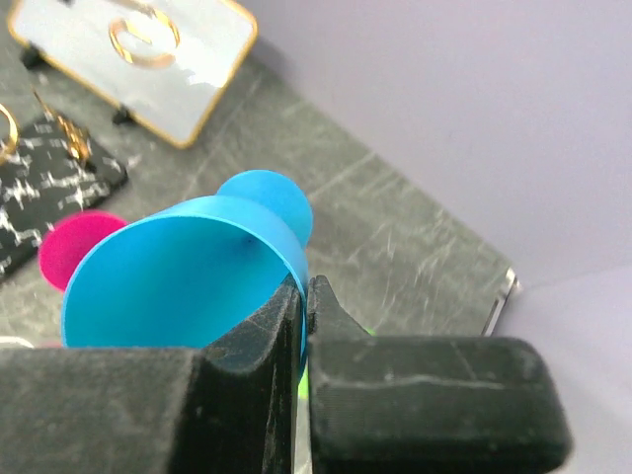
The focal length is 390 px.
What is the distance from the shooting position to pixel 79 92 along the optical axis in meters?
0.570

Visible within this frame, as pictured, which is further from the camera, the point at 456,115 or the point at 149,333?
the point at 456,115

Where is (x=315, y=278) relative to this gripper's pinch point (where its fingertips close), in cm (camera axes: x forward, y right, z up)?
(-1.4, 0.0, 0.1)

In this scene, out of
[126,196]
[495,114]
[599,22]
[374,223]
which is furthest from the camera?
[374,223]

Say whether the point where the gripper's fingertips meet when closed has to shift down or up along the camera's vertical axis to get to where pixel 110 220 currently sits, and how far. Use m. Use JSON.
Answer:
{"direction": "up", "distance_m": 0.030}

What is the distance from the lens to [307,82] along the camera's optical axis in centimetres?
66.2

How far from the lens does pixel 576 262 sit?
2.026 ft

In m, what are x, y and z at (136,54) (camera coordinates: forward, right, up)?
(0.544, -0.264, 0.254)

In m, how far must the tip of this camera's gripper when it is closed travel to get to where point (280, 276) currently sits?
0.055

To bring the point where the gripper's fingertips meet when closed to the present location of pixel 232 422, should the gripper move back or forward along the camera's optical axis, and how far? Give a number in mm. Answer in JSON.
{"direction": "back", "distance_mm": 113}

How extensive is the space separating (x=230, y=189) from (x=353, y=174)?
0.422 m

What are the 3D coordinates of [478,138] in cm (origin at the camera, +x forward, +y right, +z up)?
(55.3, 22.1, 13.6)

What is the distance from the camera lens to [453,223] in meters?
0.704

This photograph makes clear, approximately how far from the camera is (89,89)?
0.576 meters

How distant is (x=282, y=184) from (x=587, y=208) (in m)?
0.470

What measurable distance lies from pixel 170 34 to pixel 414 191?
0.458 m

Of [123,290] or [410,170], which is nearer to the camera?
[123,290]

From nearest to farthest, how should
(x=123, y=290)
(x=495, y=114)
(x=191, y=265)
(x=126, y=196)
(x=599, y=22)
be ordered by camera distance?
(x=123, y=290)
(x=191, y=265)
(x=599, y=22)
(x=495, y=114)
(x=126, y=196)

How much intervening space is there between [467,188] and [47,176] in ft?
2.012

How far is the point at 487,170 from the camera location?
588mm

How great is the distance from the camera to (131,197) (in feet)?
1.787

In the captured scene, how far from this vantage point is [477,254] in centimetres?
69.9

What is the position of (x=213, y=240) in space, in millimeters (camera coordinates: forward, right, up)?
(188, -53, -3)

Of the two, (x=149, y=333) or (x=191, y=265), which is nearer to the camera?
(x=149, y=333)

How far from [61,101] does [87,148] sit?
10.0 cm

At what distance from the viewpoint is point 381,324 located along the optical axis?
0.599m

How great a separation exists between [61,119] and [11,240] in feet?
0.547
